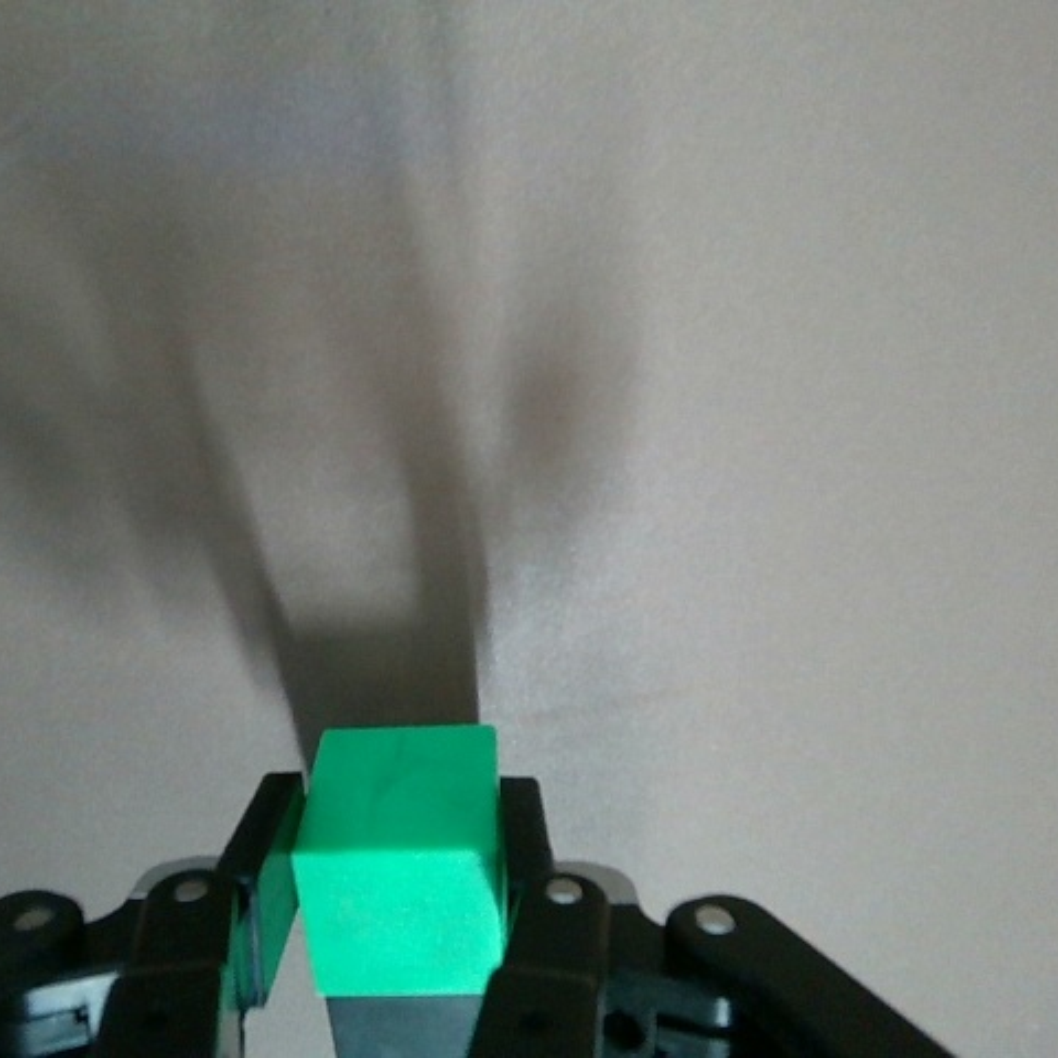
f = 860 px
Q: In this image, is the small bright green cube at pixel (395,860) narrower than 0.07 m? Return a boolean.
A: True
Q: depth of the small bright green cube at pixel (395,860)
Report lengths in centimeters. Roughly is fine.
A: ~13 cm.
